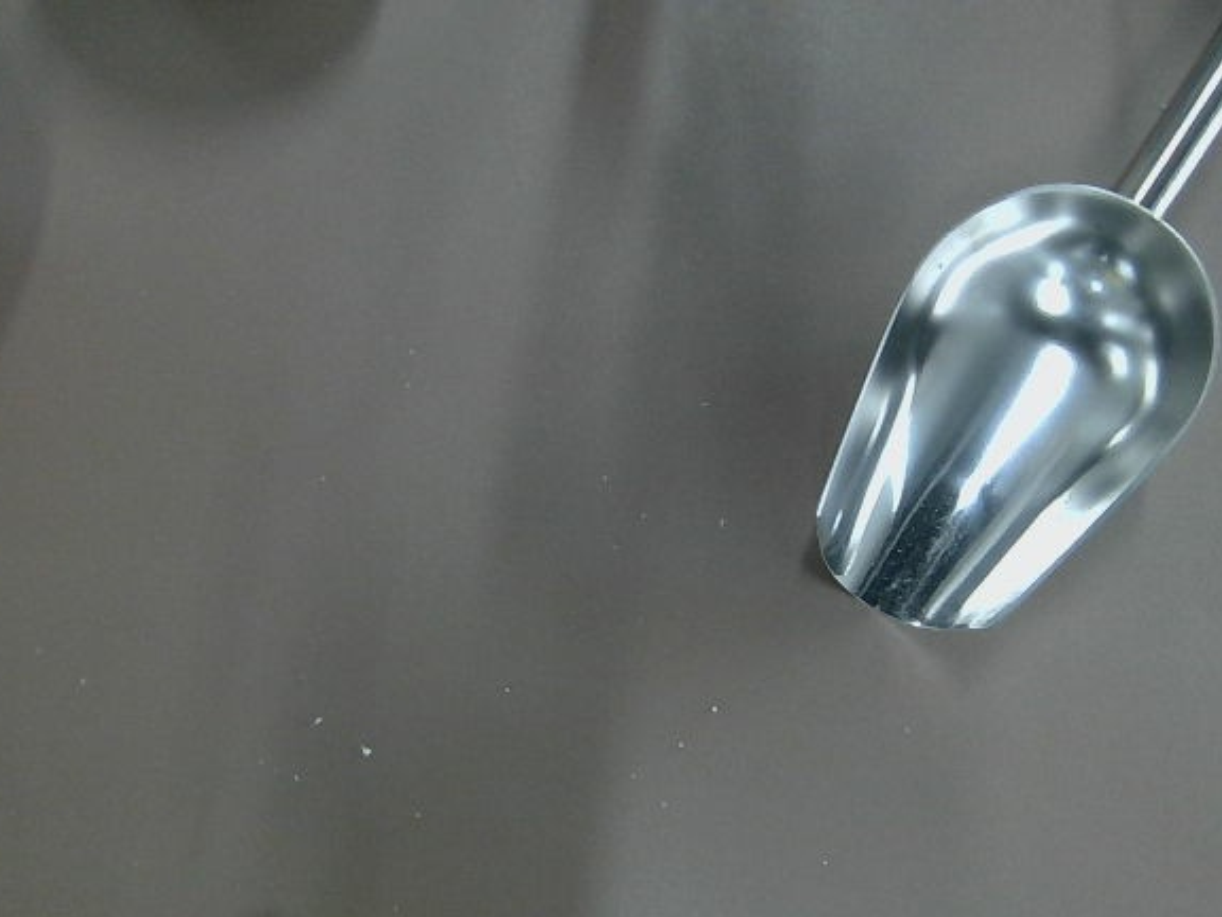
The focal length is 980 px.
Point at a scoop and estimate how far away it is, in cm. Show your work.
Pixel: (1019, 404)
Opposite edges: (946, 233), (1214, 367)
Span in the image = √((1214 − 946)² + (367 − 233)²) = 300 px
Actual span ≈ 9.2 cm
Distance = focal length × actual span ÷ span in the image = 980 × 9.2 ÷ 300 = 30.1 cm
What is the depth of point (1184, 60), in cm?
35.9
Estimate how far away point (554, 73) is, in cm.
36.1
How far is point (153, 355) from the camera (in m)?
0.348
